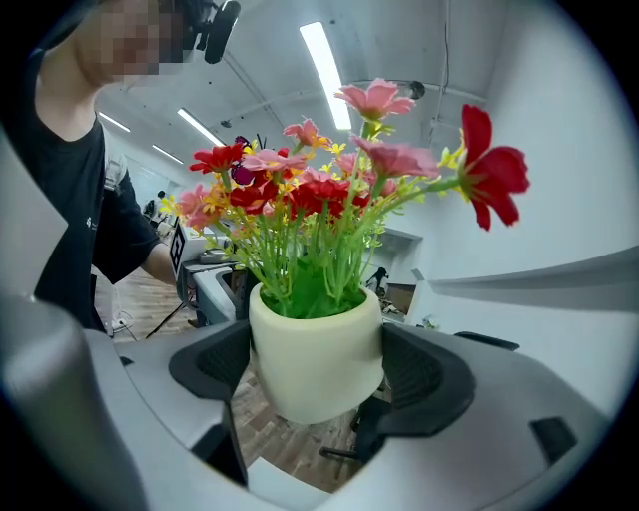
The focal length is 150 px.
(1) How much farther off is point 417,250 than point 439,267, in m?
Solution: 0.62 meters.
(2) What's the distance to point 283,111 from the camera position, in m?
Solution: 1.94 meters.
(3) How far away from the viewer does point 429,274 sit, in m?
Solution: 1.88 meters.
(4) What's the z-distance of point 256,131 from the camera, in m?
Solution: 2.33 meters.
